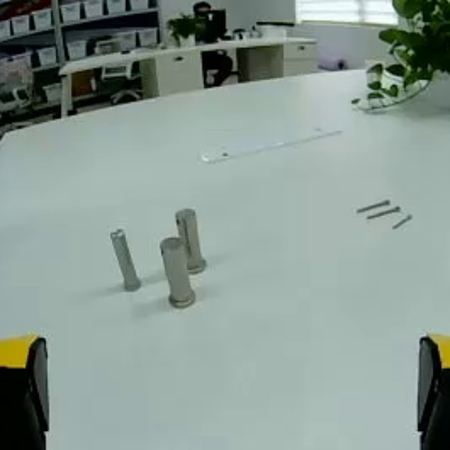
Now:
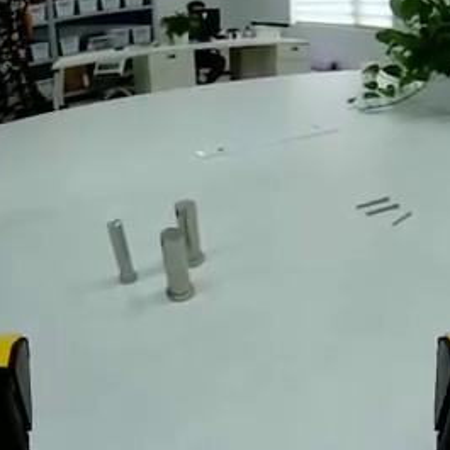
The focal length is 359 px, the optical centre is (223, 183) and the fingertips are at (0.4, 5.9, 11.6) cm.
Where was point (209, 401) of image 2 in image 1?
[210, 405]
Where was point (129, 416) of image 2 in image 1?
[134, 419]
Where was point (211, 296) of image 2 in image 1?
[213, 302]
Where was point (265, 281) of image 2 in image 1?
[265, 286]
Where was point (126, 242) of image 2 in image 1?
[128, 251]
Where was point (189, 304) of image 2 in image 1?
[191, 311]
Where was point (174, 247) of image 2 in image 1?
[174, 255]
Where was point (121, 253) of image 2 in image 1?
[124, 262]
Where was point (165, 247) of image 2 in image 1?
[166, 255]
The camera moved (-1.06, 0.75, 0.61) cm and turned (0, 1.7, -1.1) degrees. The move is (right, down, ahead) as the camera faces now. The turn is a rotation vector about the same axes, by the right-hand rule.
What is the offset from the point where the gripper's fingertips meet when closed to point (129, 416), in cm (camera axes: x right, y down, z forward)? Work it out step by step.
Same point in image 1: (134, 419)
Lens distortion: too large to triangulate
Depth ≈ 19.7 cm
Right of the camera ≈ -6.3 cm
Down from the camera ≈ 15.6 cm
Offset = (right, down, depth) - fingertips = (-6.3, 15.6, 19.7) - (0.4, 5.9, 11.6) = (-6.7, 9.7, 8.1) cm
Between the fingers? no
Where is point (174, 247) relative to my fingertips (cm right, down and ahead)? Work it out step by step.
Same point in image 1: (174, 255)
Lens distortion: small
With the camera's turn undone = (174, 255) rotated by (0, -1.7, 1.1) degrees = (162, 254)
Parallax in x = 162 - 174 = -12 px
Pixels from centre = 162 - 223 = -61 px
Depth = (focal length × move right - pixels from centre × move ahead) / parallax = (359 × (-1.06) - (-61) × 0.61) / (-12) = (-380.54 - (-37.21)) / (-12) = -343.33 / (-12) = 28.6 cm
Right of the camera ≈ -4.1 cm
Down from the camera ≈ 5.2 cm
Offset = (right, down, depth) - fingertips = (-4.1, 5.2, 28.6) - (0.4, 5.9, 11.6) = (-4.5, -0.7, 17.0) cm
Between the fingers? no
